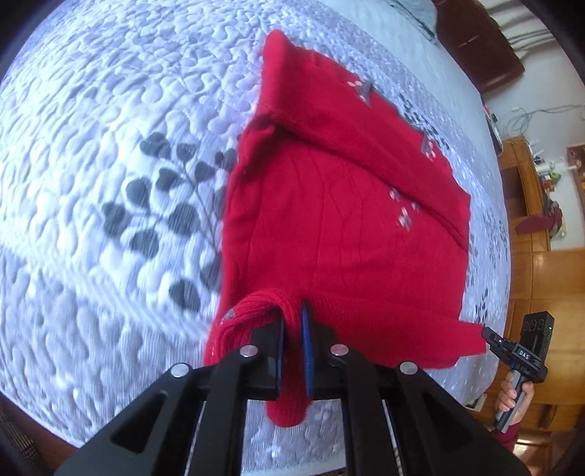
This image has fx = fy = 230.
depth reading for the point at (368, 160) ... 23.0 cm
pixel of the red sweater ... (339, 227)
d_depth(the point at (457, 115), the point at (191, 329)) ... 37.6 cm
